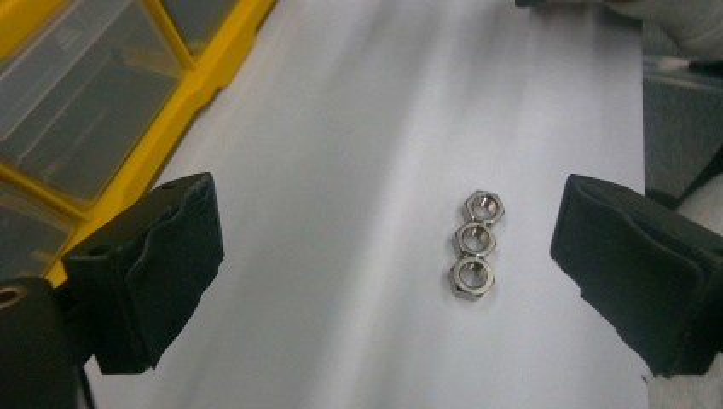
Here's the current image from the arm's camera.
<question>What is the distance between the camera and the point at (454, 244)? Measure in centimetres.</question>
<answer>Approx. 21.5 centimetres</answer>
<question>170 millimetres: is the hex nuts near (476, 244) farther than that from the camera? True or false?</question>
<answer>True</answer>
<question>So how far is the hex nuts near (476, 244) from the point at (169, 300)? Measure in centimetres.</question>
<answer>Approx. 17.9 centimetres</answer>
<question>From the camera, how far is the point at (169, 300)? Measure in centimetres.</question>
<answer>Approx. 7.2 centimetres</answer>
